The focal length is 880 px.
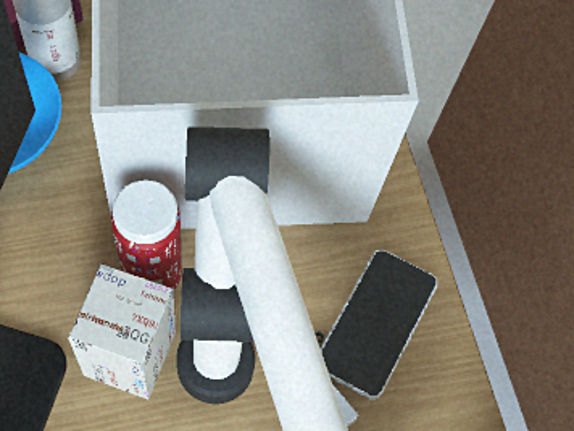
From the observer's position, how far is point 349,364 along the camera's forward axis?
0.84m

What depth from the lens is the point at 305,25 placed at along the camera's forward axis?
1020 mm

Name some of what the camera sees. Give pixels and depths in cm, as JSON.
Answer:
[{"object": "bottle", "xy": [45, 13], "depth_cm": 86.2}, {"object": "phone", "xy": [378, 323], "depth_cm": 86.4}, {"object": "jar", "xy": [149, 233], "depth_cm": 73.1}]

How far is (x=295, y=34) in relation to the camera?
1.01 meters

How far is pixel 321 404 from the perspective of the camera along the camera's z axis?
1.947 ft

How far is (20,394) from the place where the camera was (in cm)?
79.4

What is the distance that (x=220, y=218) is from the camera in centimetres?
64.2

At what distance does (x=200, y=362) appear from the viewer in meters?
0.77

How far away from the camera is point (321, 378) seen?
0.60m

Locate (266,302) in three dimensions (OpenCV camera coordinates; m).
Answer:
(-0.014, 0.061, 0.615)
